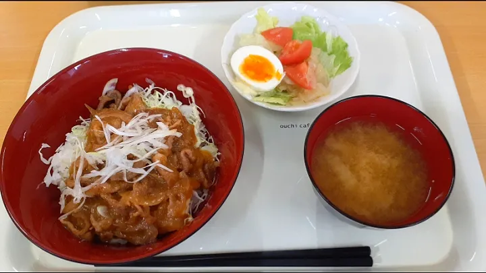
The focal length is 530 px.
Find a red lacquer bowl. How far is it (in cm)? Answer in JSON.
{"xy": [410, 127], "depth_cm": 41.8}
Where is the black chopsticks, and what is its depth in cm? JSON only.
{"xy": [266, 259], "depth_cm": 39.8}
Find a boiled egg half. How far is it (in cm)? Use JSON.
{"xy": [257, 67], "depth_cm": 47.2}
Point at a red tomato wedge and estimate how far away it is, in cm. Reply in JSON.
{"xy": [279, 35], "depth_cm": 49.1}
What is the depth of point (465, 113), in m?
0.47
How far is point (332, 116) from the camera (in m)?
0.41
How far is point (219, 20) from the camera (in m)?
0.53
